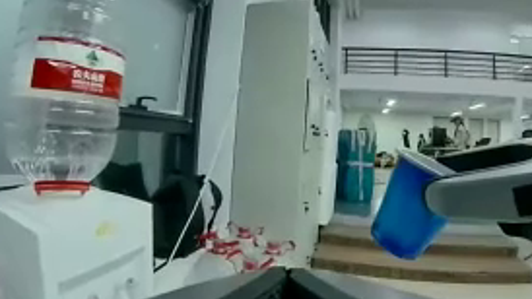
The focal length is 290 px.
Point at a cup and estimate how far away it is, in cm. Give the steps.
Pixel: (408, 210)
Edge pixels: (384, 196), (444, 226)
Apparent span = √((444 - 384)² + (226 - 196)²) = 67 px
Actual span ≈ 5.0 cm
Depth = focal length · actual span / apparent span = 290 · 5.0 / 67 = 21.6 cm
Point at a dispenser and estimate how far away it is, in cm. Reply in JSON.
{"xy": [63, 253], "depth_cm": 39.1}
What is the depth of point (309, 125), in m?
1.626
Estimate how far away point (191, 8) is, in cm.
165.2
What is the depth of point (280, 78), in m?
1.595
